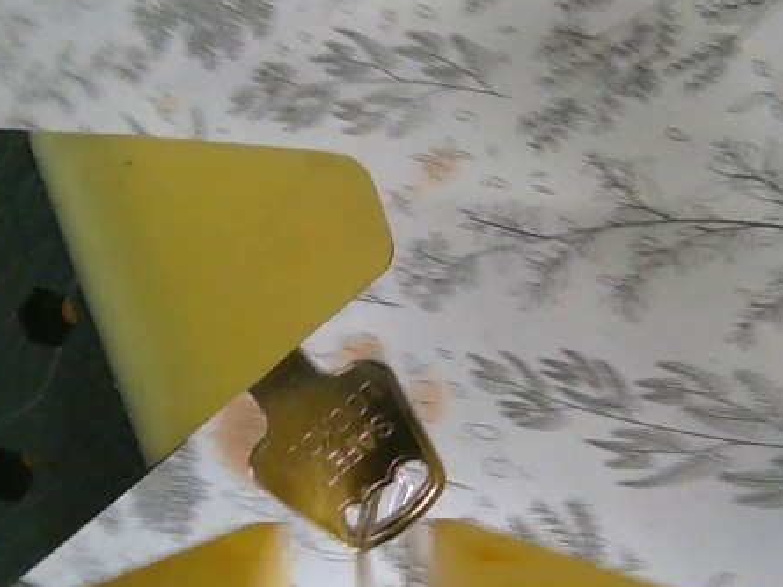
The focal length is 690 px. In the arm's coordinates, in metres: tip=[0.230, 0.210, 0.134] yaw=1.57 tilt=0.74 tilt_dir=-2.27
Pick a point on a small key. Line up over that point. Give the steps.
Small key: at (336, 442)
Where the gripper would land: (356, 554)
Error right in the picture ~ -0.001 m
Error up in the picture ~ 0.015 m
Picture right, in the arm's axes = (cos(yaw), sin(yaw)) = (cos(1.57), sin(1.57)) = (0.001, 1.000)
Picture up, in the arm's axes = (-sin(yaw), cos(yaw)) = (-1.000, 0.001)
Move = error right * picture right + error up * picture up = -0.001 * (0.001, 1.000) + 0.015 * (-1.000, 0.001) = (-0.015, -0.001) m
Target = tip + move = (0.230, 0.210) + (-0.015, -0.001) = (0.215, 0.209) m
Distance to move = sqrt((-0.015)**2 + (-0.001)**2) = 0.015 m
Already lined up (within 0.02 m)? 0.015 < 0.02, so yes
